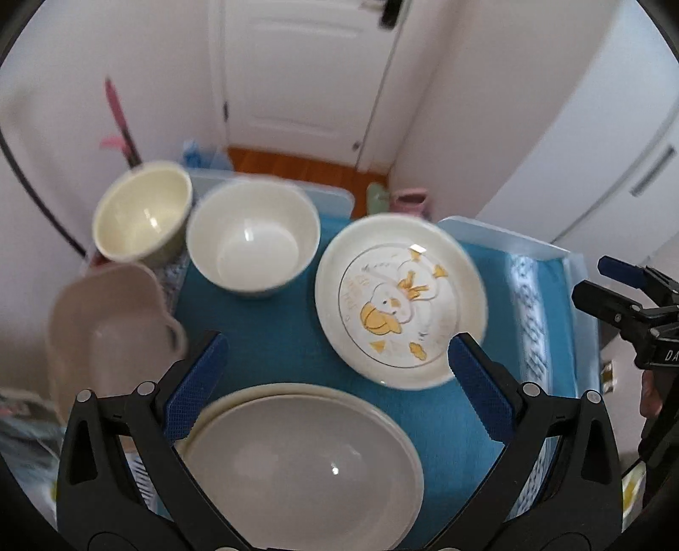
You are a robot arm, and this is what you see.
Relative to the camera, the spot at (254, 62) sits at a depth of 80.1cm.
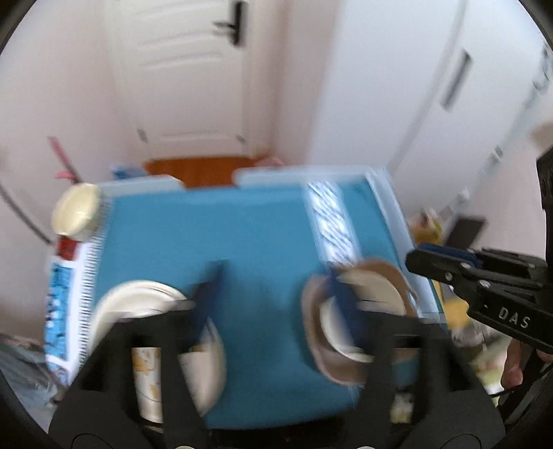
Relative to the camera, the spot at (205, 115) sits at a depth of 113.2cm.
